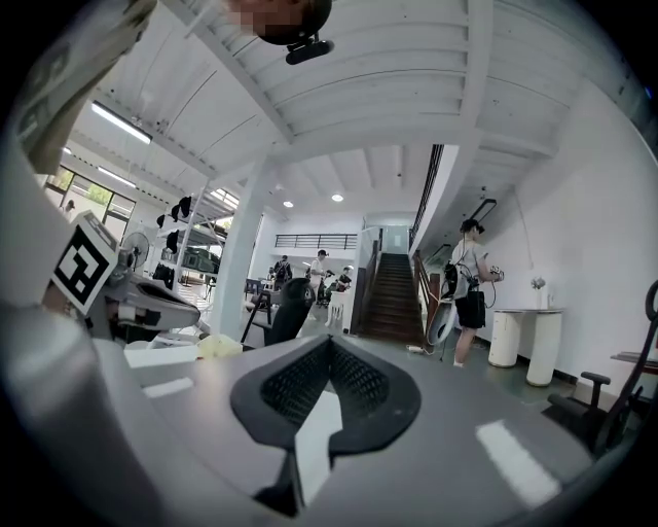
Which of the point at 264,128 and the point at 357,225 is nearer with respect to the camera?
the point at 264,128

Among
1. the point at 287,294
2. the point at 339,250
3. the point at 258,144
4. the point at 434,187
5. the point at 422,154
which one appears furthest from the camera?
the point at 339,250

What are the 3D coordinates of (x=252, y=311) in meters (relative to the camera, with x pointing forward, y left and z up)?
(1.608, 0.917, -0.604)

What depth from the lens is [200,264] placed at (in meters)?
1.358

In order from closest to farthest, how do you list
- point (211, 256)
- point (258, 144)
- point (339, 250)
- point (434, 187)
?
point (211, 256), point (258, 144), point (434, 187), point (339, 250)

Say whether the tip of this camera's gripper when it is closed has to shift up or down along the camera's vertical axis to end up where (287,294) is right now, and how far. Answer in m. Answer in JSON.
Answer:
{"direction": "down", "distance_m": 0.145}

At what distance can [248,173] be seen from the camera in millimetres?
2070

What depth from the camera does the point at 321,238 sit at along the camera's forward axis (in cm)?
563.4

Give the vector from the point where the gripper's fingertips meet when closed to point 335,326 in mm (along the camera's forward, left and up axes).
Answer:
(3020, -76, -1394)

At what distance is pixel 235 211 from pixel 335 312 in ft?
8.833

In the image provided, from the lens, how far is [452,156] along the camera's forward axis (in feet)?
4.386

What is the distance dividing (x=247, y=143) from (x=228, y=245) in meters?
1.569

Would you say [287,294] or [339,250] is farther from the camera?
[339,250]

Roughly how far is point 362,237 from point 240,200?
2373 millimetres

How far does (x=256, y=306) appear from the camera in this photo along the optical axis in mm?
1627

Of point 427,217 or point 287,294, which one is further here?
point 427,217

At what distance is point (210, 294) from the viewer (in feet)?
10.913

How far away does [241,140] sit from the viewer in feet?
5.675

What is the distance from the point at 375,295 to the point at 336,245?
241.8 centimetres

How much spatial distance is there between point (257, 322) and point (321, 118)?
224.2 centimetres

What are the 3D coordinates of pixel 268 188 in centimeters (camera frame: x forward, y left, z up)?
(185.6, 83.7, 92.0)

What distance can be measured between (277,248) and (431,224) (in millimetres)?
5183

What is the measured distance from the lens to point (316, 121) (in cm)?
146.5

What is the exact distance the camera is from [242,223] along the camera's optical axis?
1.562m

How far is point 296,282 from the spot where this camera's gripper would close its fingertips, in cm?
81.3

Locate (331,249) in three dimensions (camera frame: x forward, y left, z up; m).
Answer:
(5.454, 0.030, 0.323)

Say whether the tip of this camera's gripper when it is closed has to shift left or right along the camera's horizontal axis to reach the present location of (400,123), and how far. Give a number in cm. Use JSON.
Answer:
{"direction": "right", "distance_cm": 69.3}
